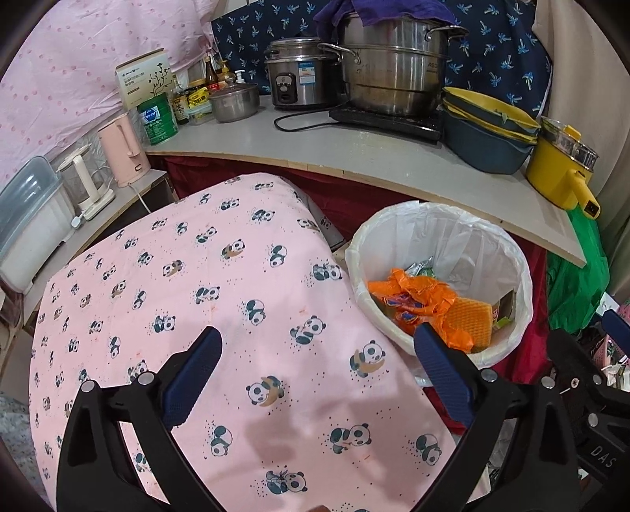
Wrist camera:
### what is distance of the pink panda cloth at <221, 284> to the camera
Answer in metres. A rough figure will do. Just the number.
0.29

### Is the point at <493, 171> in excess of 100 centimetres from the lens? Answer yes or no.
no

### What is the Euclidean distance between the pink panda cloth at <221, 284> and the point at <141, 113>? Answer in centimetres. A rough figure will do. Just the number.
81

